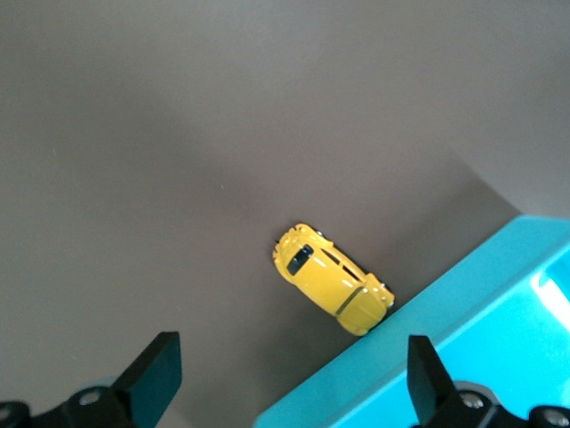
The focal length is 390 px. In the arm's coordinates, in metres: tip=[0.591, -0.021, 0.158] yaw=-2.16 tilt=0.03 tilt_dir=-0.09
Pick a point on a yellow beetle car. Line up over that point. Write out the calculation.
Yellow beetle car: at (308, 260)
Going straight down, the gripper lands at: (309, 262)
Offset right in the image: about -0.001 m
Offset up in the image: about 0.002 m
Image right, in the arm's axes = (cos(yaw), sin(yaw)) = (cos(-2.16), sin(-2.16)) = (-0.556, -0.831)
Image up, in the arm's axes = (-sin(yaw), cos(yaw)) = (0.831, -0.556)
Move = offset right * image right + offset up * image up = -0.001 * (-0.556, -0.831) + 0.002 * (0.831, -0.556) = (0.002, 0.000) m
Target = tip + move = (0.591, -0.021) + (0.002, 0.000) = (0.593, -0.021) m
Distance to move = sqrt(0.002^2 + 0.000^2) = 0.002 m
Lined up to begin with (within 0.02 m)? 0.002 < 0.02, so yes
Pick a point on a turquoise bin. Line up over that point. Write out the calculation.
Turquoise bin: at (533, 320)
Going straight down, the gripper lands at: (309, 262)
Offset right in the image: about 0.194 m
Offset up in the image: about -0.062 m
Image right, in the arm's axes = (cos(yaw), sin(yaw)) = (cos(-2.16), sin(-2.16)) = (-0.556, -0.831)
Image up, in the arm's axes = (-sin(yaw), cos(yaw)) = (0.831, -0.556)
Move = offset right * image right + offset up * image up = 0.194 * (-0.556, -0.831) + (-0.062) * (0.831, -0.556) = (-0.159, -0.127) m
Target = tip + move = (0.591, -0.021) + (-0.159, -0.127) = (0.432, -0.148) m
Distance to move = sqrt((-0.159)^2 + (-0.127)^2) = 0.203 m
Lined up to begin with (within 0.02 m)? 0.203 >= 0.02, so no
